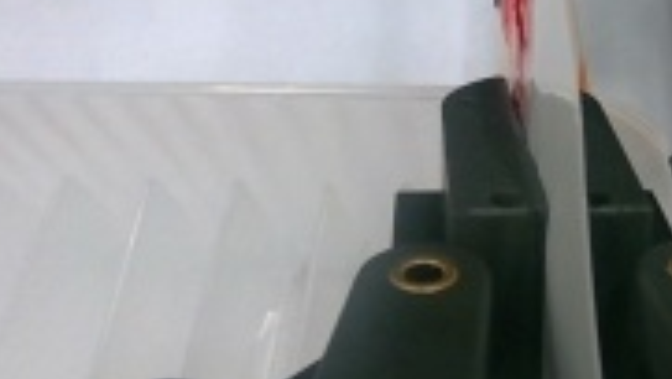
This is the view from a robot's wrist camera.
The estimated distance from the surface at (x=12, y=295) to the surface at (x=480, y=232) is 23 centimetres.
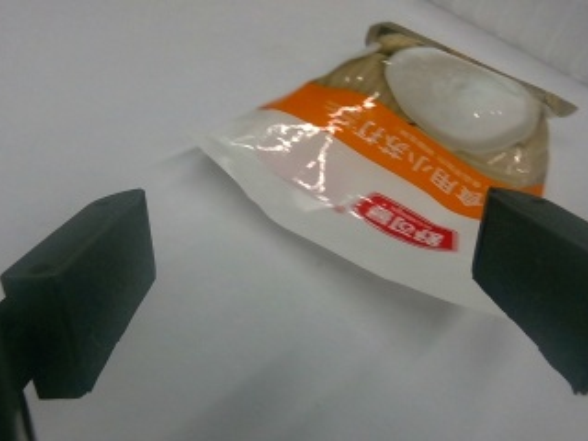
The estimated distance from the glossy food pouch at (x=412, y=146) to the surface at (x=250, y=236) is 11 centimetres.
